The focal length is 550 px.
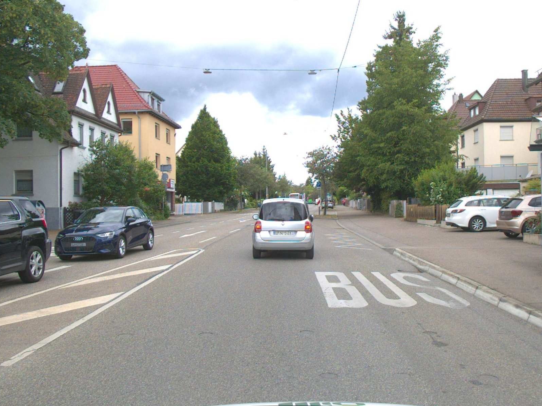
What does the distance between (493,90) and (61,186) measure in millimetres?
41733

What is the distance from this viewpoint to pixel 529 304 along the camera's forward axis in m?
7.17

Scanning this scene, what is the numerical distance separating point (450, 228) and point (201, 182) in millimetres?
42790

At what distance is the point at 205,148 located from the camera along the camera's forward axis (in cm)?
6762

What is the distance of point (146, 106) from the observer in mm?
50484

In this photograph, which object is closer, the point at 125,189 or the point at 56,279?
the point at 56,279

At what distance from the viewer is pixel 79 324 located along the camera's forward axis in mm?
6902

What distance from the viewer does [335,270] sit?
40.0ft

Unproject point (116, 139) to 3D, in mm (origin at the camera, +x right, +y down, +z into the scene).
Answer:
(-11819, -4612, 42479)

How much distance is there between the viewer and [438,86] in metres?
40.2

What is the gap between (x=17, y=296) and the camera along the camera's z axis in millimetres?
9562

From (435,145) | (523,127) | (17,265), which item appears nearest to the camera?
(17,265)

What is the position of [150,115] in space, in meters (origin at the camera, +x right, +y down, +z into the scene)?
(-11.08, -7.67, 50.89)

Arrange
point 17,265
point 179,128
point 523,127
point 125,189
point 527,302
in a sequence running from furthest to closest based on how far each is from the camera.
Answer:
1. point 179,128
2. point 523,127
3. point 125,189
4. point 17,265
5. point 527,302

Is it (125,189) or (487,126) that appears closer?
(125,189)

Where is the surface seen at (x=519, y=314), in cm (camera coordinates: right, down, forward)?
(336, 144, 729)

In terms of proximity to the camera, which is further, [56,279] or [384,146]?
[384,146]

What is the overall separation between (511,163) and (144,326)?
50.6 meters

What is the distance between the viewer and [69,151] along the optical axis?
113 ft

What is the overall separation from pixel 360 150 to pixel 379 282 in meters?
32.5

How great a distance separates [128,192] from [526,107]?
38.1 m

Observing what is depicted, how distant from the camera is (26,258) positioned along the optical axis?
10615 millimetres

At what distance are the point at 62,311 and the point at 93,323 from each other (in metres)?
1.08
